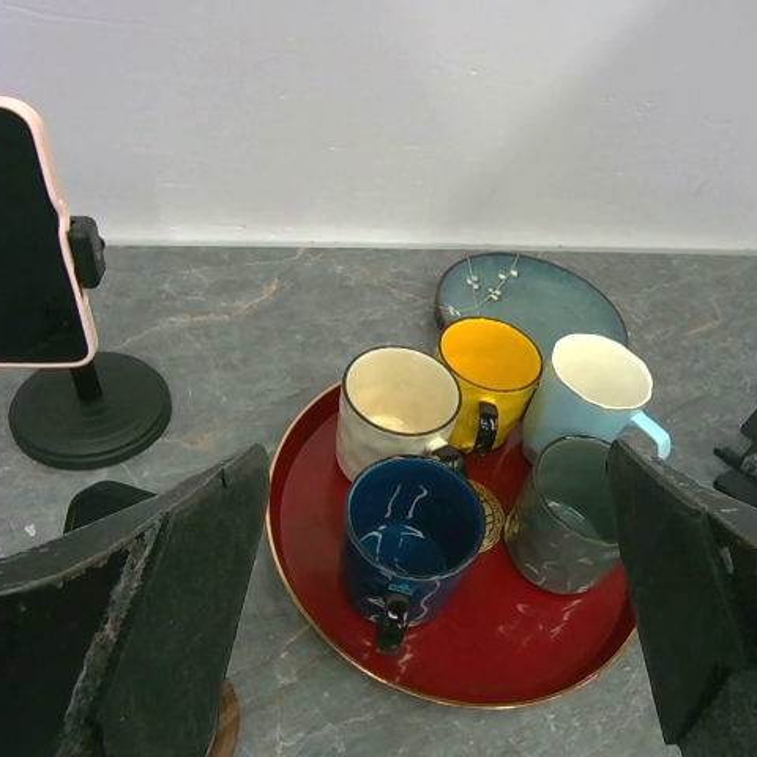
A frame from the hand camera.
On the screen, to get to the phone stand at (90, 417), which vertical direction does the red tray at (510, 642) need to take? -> up
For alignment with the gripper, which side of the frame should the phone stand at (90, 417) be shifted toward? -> right
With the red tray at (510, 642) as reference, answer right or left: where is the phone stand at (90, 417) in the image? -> left
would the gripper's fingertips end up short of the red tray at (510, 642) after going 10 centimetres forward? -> nope
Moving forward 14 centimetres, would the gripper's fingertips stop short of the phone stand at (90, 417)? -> yep
